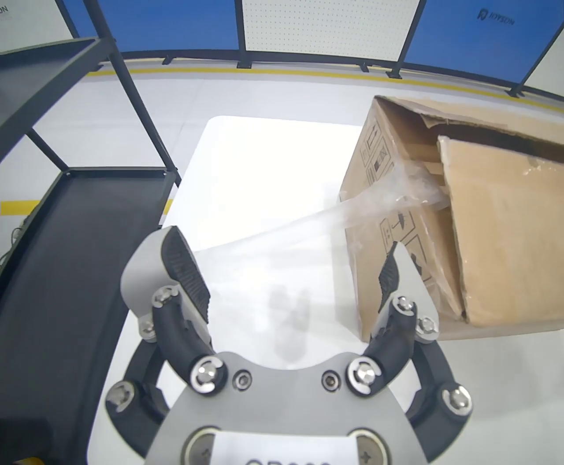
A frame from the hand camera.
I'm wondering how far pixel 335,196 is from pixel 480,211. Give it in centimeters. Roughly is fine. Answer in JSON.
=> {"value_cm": 24}
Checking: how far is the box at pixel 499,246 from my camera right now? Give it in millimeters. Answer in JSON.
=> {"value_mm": 126}
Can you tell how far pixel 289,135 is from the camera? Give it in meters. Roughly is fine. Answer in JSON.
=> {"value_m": 0.45}
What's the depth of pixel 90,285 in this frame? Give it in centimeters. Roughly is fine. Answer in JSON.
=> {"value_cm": 46}
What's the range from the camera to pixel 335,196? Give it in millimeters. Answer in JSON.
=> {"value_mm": 365}
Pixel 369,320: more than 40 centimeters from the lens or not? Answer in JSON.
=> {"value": false}
